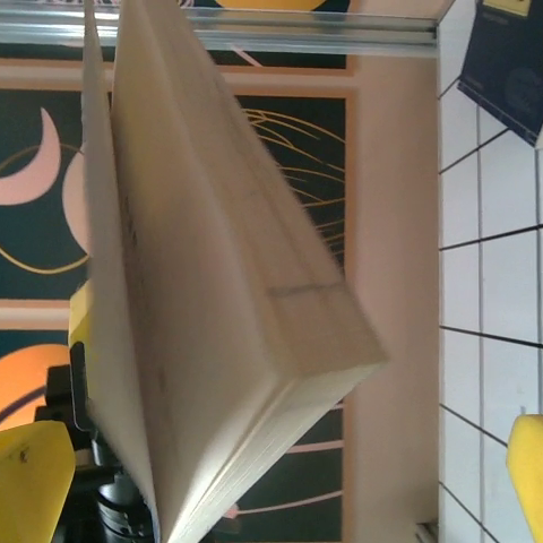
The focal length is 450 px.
Compute the distance from the fingertips to the book seen at (526,44).
Approximately 42.4 cm

